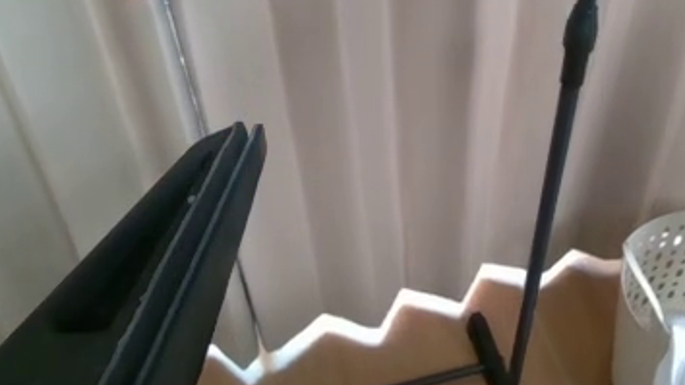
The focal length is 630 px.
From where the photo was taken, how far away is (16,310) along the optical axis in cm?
114.9

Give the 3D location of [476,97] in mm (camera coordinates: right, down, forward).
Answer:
(228, -160, 1040)

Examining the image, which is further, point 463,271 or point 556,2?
point 463,271

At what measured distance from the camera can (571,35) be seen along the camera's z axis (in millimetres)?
646

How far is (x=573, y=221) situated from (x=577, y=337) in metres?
0.251

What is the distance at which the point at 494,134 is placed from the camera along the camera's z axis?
115.3 cm

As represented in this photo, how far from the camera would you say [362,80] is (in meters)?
0.982

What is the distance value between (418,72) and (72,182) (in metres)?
0.536

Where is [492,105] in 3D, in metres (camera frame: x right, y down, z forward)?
(0.267, -0.154, 1.093)

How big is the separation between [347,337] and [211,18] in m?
0.780

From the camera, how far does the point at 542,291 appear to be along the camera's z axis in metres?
1.412

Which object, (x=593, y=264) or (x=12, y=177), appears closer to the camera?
(x=12, y=177)

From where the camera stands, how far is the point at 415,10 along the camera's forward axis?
0.931 m

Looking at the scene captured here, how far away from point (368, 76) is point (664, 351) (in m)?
0.625

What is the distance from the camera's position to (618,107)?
1128 mm

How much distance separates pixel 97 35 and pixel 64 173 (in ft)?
0.703

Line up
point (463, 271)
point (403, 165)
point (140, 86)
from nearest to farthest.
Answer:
point (140, 86) → point (403, 165) → point (463, 271)

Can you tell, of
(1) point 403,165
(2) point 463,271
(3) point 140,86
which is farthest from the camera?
(2) point 463,271

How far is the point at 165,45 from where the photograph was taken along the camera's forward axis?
83.7 centimetres

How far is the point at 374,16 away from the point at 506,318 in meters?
0.762

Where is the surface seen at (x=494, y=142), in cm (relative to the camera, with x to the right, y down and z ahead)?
(28.9, -9.5, 116.6)

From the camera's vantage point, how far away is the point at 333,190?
1.115 meters

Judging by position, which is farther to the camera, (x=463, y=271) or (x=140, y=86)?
(x=463, y=271)
